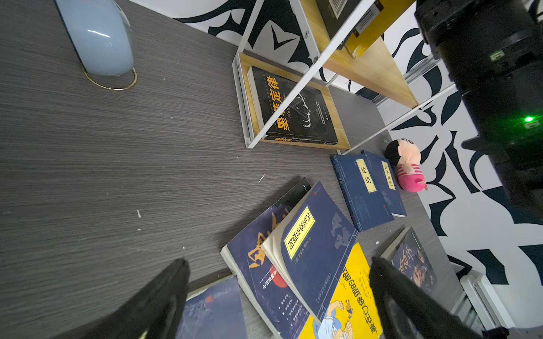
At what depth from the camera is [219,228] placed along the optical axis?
280 mm

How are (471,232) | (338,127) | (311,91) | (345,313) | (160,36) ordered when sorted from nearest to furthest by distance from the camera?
(345,313), (160,36), (311,91), (338,127), (471,232)

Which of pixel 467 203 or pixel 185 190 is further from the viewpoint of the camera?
pixel 467 203

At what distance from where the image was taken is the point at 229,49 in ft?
1.473

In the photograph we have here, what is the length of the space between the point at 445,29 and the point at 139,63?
0.406 metres

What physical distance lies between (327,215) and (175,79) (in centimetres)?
37.0

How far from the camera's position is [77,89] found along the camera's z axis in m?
0.248

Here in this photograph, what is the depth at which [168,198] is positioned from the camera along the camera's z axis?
10.11 inches

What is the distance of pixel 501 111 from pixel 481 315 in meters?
0.788

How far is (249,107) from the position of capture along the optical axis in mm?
357

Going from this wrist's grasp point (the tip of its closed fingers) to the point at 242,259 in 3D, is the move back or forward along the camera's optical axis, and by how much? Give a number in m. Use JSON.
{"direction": "forward", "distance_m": 0.166}

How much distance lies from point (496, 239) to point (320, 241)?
2.271ft

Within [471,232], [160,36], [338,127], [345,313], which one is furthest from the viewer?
[471,232]

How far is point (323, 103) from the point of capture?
0.482 m

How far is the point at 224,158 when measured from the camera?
32.7cm

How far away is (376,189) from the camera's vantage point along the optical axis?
521 mm

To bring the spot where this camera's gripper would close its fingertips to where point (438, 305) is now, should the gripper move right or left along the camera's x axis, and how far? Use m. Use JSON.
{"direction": "right", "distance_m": 0.058}

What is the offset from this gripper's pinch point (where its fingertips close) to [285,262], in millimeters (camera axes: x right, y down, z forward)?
(10, 80, 172)

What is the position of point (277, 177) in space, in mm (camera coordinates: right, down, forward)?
(-1, 28, 378)

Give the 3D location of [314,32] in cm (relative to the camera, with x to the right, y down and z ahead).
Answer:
(4.3, -14.3, 22.2)

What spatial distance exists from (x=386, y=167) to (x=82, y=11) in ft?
2.391

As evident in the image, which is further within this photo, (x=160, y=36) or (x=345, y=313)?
(x=160, y=36)

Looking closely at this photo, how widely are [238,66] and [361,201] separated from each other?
413 millimetres

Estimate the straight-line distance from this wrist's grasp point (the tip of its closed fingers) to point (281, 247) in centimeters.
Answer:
18.0

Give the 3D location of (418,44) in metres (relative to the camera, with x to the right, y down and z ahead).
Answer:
(0.509, -0.399, 0.688)

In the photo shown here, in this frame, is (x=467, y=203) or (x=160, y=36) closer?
(x=160, y=36)

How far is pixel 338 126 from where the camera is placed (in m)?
0.514
